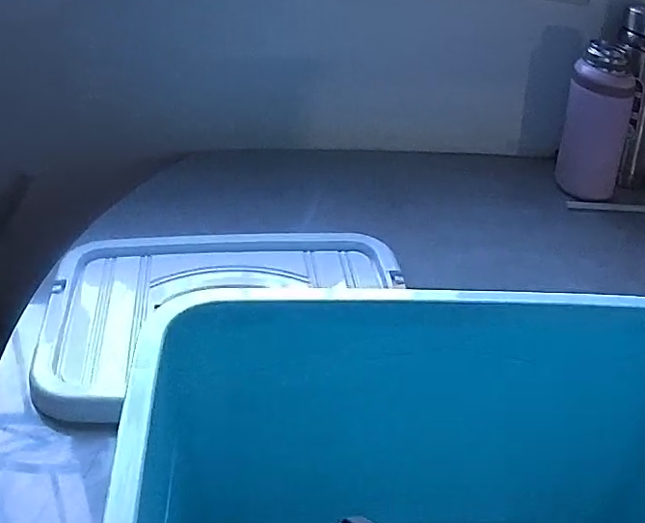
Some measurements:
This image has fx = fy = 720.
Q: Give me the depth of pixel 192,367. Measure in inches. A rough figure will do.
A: 14
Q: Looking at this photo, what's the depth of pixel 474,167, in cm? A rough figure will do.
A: 91
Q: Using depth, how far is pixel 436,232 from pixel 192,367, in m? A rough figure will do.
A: 0.46
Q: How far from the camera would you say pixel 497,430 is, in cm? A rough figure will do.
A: 41
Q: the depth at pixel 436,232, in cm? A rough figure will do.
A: 77
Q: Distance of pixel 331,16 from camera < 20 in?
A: Nope.
